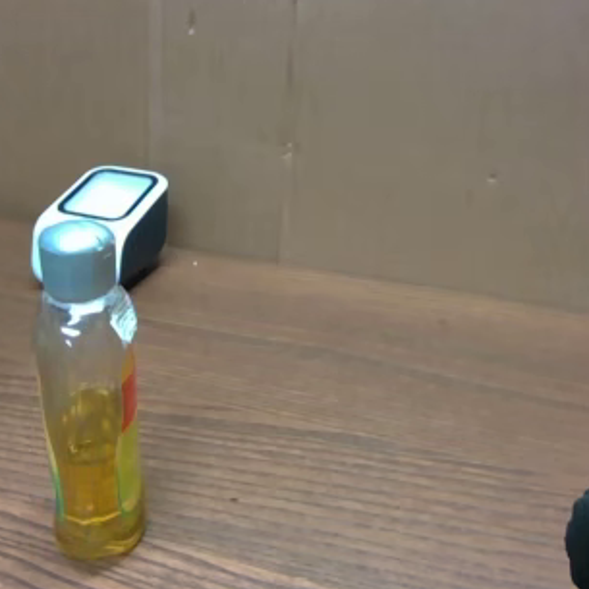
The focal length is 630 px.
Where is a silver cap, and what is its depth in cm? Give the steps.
Pixel: (76, 242)
Edge pixels: (75, 220), (81, 299)
Size in pixels = sqrt((81 - 75)^2 + (299 - 220)^2) = 79 px
Real size: about 3.3 cm
Distance = focal length * real size / size in pixels = 630 * 3.3 / 79 = 26.3 cm
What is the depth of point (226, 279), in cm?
61.7
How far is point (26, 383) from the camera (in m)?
0.438
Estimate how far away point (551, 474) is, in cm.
38.5
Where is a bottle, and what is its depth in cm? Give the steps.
Pixel: (85, 319)
Edge pixels: (41, 391), (133, 387)
Size in pixels = sqrt((133 - 41)^2 + (391 - 387)^2) = 92 px
Real size: about 4.0 cm
Distance = focal length * real size / size in pixels = 630 * 4.0 / 92 = 27.4 cm
